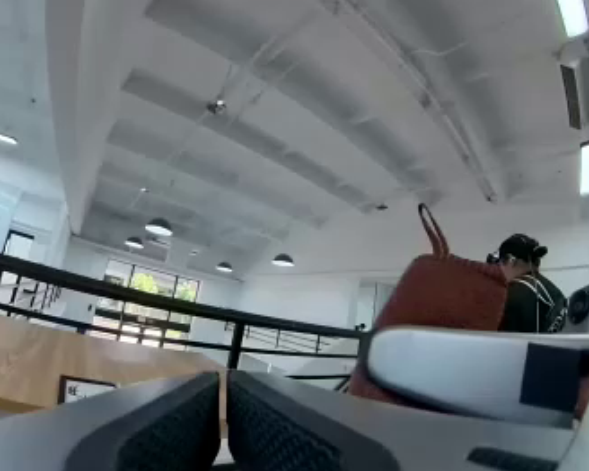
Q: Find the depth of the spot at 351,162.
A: Estimated at 491.9 centimeters.
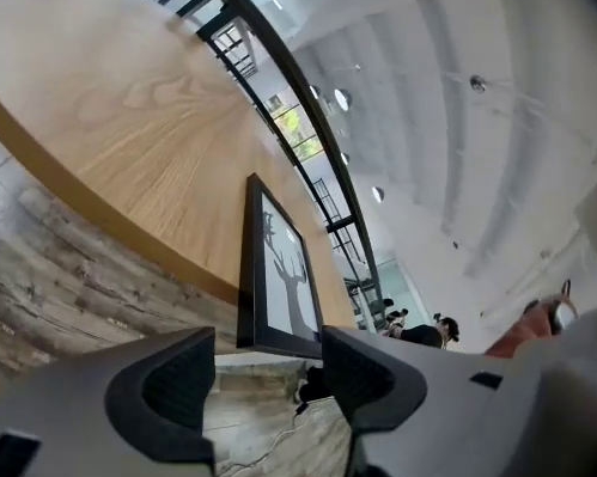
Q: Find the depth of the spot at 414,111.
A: Estimated at 351.6 centimeters.
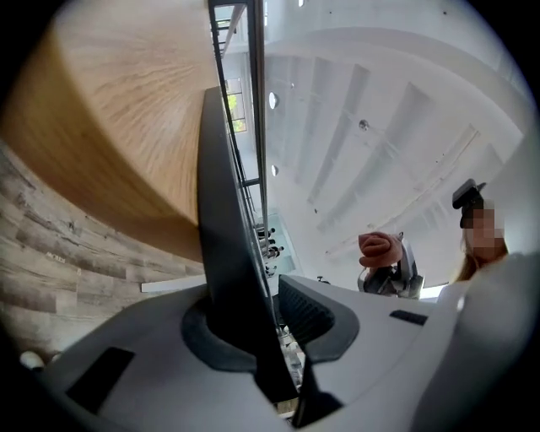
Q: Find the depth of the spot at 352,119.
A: Estimated at 251.8 centimeters.
